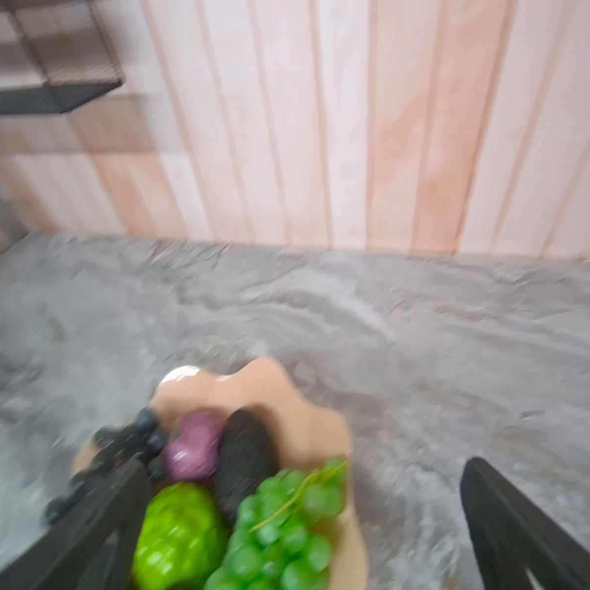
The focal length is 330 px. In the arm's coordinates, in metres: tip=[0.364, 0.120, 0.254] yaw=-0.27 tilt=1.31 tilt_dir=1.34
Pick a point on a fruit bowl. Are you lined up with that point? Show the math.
Fruit bowl: pixel (310, 431)
Spot straight below the gripper: below the picture
Gap right in the picture ≈ -0.017 m
Gap up in the picture ≈ 0.109 m
Picture right, in the arm's axes = (cos(yaw), sin(yaw)) = (cos(-0.27), sin(-0.27)) = (0.964, -0.267)
Picture up, in the arm's axes = (-sin(yaw), cos(yaw)) = (0.267, 0.964)
Move = gap right × picture right + gap up × picture up = -0.017 × (0.964, -0.267) + 0.109 × (0.267, 0.964) = (0.013, 0.110) m
Goal = tip + move = (0.364, 0.120) + (0.013, 0.110) = (0.377, 0.230) m
Length of the move = √(0.013² + 0.110²) = 0.111 m
Lined up (within 0.02 m)? 0.111 ≥ 0.02, so no
